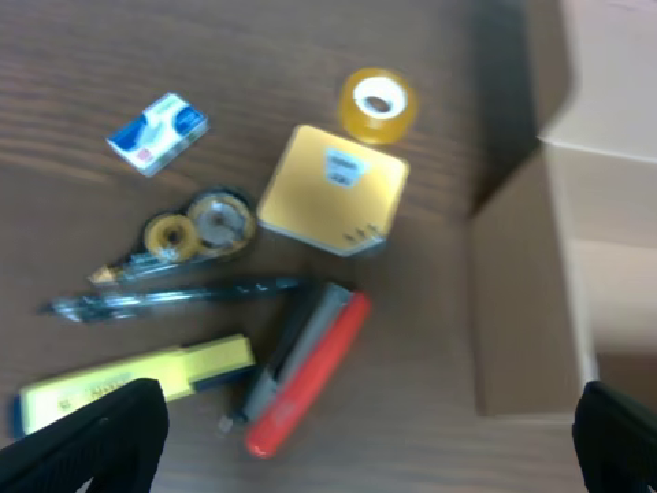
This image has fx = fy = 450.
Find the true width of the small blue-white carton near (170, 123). around 3.3 centimetres
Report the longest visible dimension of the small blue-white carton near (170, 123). around 5.2 centimetres
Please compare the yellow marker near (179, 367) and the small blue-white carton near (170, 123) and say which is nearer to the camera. the yellow marker
